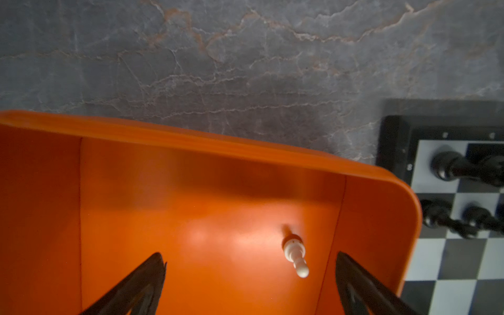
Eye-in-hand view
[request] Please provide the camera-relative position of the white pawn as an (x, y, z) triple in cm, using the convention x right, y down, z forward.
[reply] (3.1, 6.0, 12.4)
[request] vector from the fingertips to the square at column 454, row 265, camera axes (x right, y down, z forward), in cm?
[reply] (14.9, 2.0, 3.3)
